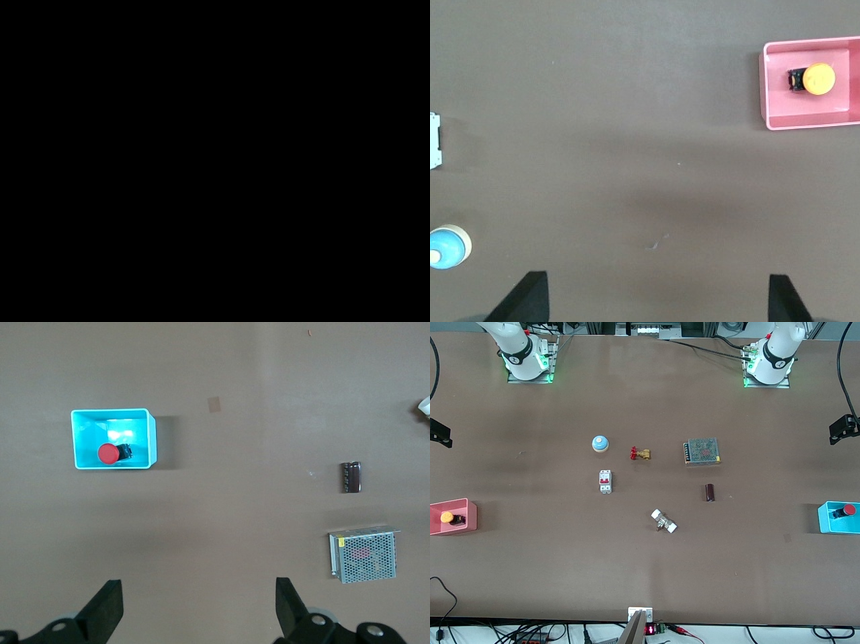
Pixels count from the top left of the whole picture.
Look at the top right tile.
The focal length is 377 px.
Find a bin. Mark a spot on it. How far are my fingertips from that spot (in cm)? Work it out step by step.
Where the fingertips would meet: pixel (661, 283), depth ≈ 16.4 cm
Bin: pixel (820, 120), depth ≈ 50.4 cm
Ahead = object depth - fingertip depth = 50.4 - 16.4 = 34.0 cm
Right of the fingertips ≈ 19.1 cm
Down from the fingertips ≈ -9.5 cm
Distance = √(ahead² + right² + down²) = √(34.0² + 19.1² + (-9.5)²) = 40.1 cm
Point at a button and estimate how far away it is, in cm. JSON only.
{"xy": [819, 77], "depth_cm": 45.4}
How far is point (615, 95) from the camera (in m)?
0.54
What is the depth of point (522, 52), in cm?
52.5
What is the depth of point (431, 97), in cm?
53.5
